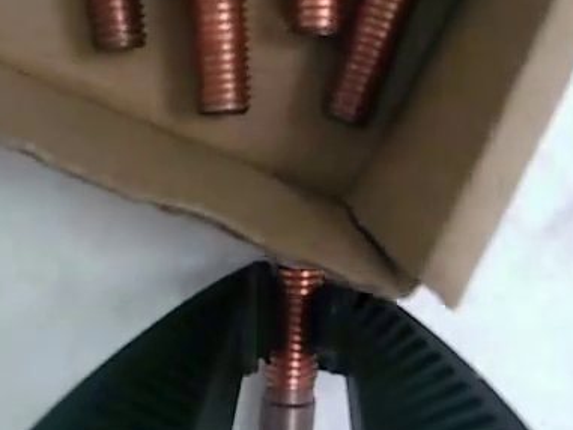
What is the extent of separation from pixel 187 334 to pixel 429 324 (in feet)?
0.152

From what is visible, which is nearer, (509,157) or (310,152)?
(509,157)

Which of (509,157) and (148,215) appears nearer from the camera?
(509,157)

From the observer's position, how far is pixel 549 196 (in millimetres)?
124

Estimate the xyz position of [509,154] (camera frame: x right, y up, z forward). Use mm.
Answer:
(28, 8, 85)

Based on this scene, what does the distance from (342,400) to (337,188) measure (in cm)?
4.0

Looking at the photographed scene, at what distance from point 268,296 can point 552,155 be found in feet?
0.190

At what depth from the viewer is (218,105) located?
0.112 metres

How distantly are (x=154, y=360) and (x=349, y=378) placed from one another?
0.030 meters

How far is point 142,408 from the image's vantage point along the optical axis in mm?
95

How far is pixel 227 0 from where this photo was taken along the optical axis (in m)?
0.108

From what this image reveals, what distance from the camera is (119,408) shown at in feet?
0.311

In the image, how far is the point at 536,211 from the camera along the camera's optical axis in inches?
4.89

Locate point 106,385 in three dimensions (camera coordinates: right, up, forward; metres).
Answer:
(-0.026, -0.024, 0.099)

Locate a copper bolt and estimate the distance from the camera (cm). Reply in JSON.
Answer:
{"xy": [291, 351], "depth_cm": 11.9}

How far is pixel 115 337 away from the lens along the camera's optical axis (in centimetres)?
12.7

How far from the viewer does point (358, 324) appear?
0.373 feet

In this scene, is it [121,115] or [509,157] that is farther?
[121,115]
